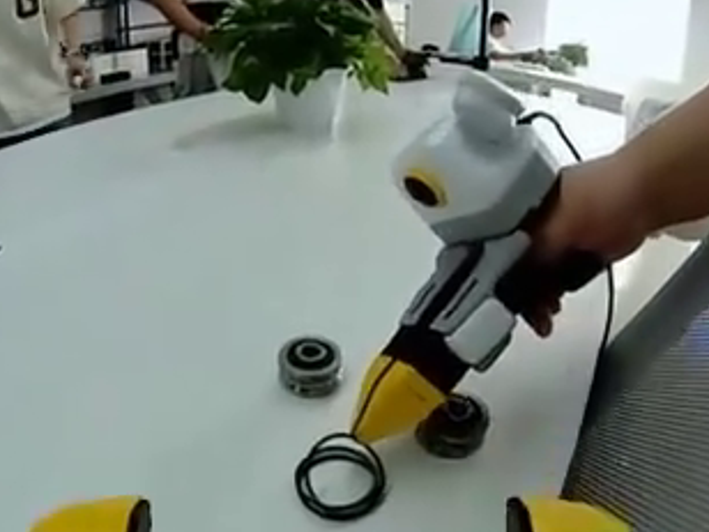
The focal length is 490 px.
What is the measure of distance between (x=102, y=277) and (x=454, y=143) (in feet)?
1.150

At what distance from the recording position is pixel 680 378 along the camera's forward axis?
0.261 metres

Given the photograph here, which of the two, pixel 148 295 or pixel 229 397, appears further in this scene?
pixel 148 295

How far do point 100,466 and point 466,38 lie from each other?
216.9cm

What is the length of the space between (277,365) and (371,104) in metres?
1.019

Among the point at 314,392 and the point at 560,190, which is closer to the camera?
the point at 560,190

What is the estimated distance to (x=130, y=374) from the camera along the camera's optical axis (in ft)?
1.014

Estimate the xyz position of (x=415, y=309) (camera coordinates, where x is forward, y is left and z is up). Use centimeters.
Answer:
(28.1, -3.5, -2.5)

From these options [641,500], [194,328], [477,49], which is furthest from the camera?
[477,49]

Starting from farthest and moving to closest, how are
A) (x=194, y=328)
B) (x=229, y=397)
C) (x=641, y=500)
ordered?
1. (x=194, y=328)
2. (x=229, y=397)
3. (x=641, y=500)

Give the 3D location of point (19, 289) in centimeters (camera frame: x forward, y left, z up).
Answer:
(39.7, 32.8, -2.0)

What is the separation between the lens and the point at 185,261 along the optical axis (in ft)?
1.489

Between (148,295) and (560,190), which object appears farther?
(148,295)

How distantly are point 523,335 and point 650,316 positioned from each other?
0.106m

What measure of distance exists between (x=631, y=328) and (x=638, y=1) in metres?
5.221

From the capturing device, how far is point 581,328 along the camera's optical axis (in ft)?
1.251

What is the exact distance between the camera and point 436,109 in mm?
1205

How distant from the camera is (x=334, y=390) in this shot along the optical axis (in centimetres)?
30.9

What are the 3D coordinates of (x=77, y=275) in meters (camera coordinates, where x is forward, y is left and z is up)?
(0.422, 0.270, -0.007)

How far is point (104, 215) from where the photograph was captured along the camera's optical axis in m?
0.552

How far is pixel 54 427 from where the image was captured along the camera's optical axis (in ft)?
0.846

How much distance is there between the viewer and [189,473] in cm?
24.2
